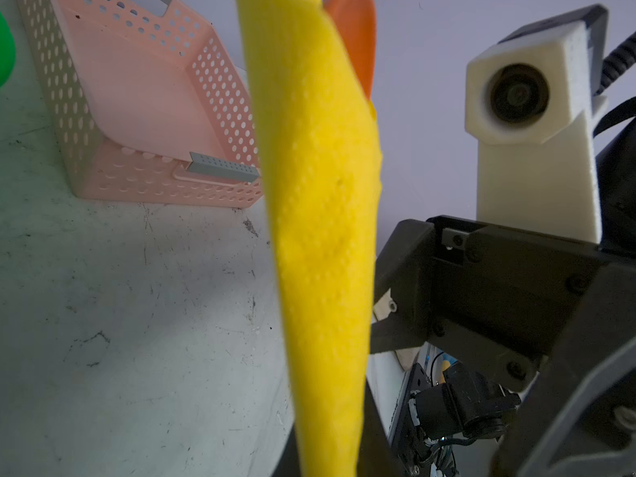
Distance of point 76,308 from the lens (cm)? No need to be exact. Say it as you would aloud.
Twenty-one centimetres
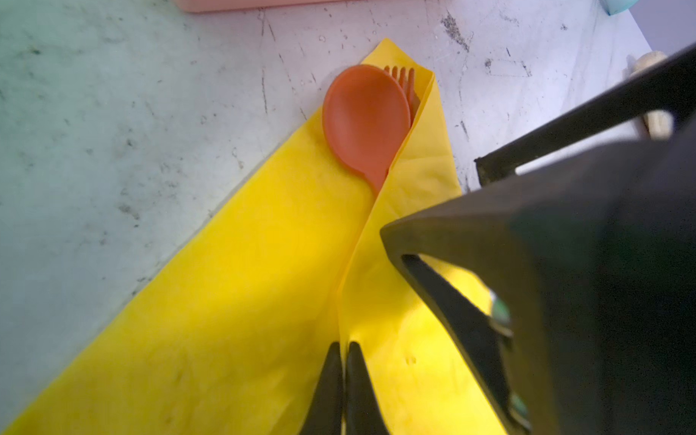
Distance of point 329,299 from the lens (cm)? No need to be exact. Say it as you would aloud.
Ten centimetres
